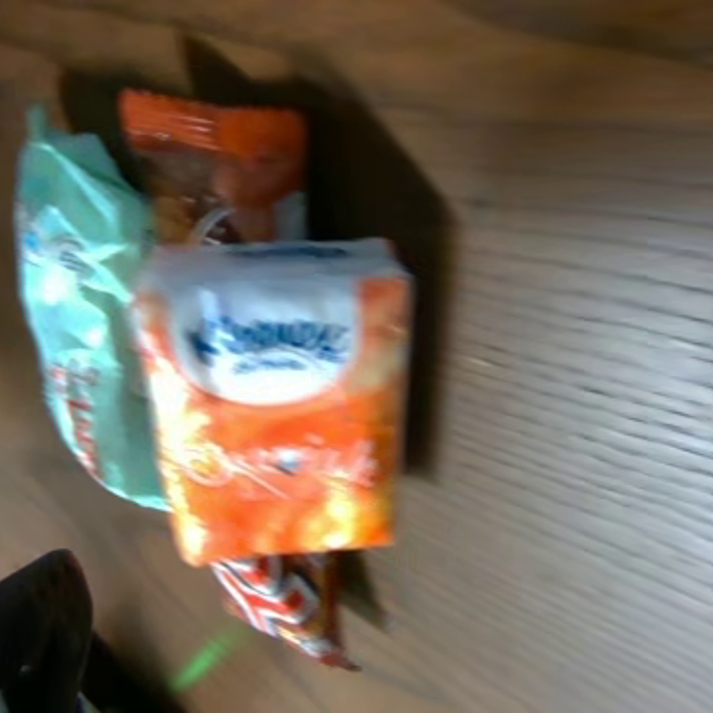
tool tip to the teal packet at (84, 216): 5 inches
